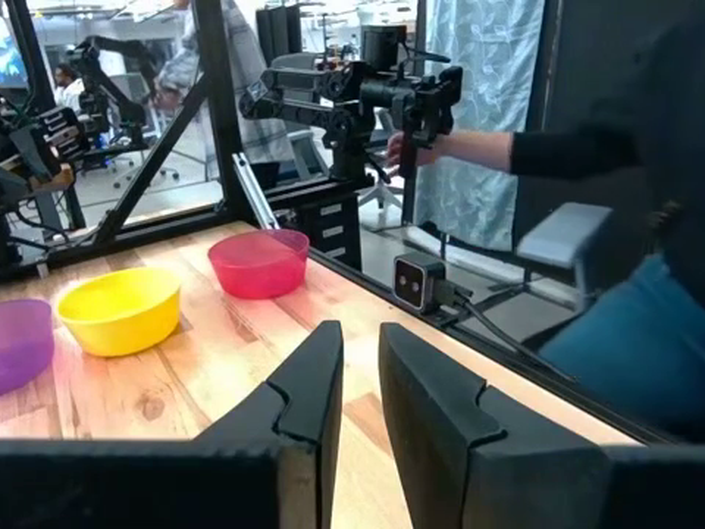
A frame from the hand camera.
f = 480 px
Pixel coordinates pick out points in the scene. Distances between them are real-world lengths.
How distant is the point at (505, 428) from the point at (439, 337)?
around 0.371 metres
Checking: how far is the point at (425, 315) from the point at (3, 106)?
around 0.492 metres
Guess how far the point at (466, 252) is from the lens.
around 2.941 metres
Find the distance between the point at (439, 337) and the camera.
around 0.426 metres
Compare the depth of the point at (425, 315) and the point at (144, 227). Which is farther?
the point at (144, 227)
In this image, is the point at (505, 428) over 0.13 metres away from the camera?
no
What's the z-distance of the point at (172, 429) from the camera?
around 0.335 metres
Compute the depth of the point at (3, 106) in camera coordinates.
around 0.482 metres
